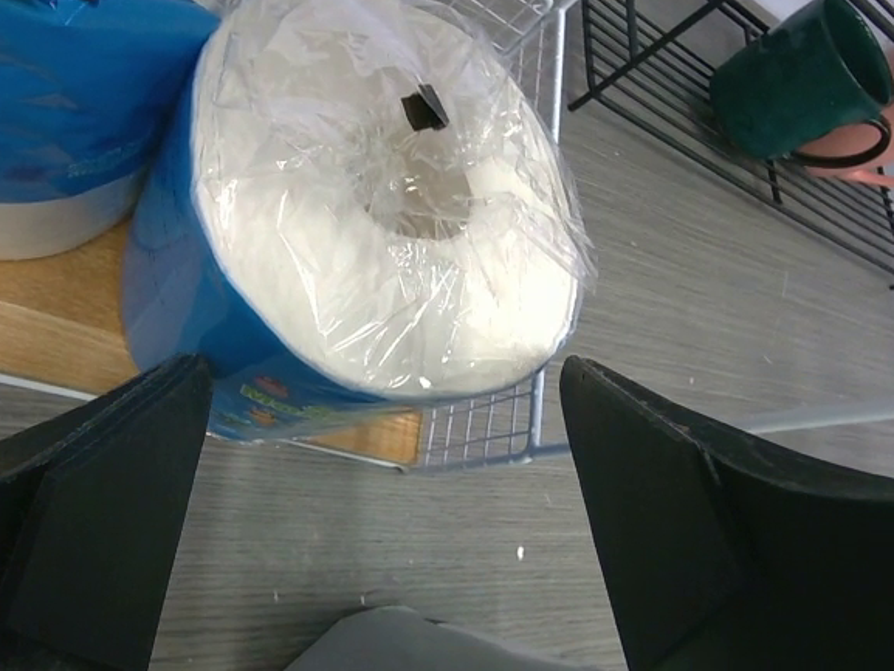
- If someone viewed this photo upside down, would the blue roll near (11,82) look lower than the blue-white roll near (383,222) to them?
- yes
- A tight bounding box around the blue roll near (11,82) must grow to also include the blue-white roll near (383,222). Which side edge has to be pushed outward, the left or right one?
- right
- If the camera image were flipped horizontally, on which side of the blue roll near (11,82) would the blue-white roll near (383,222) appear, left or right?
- left
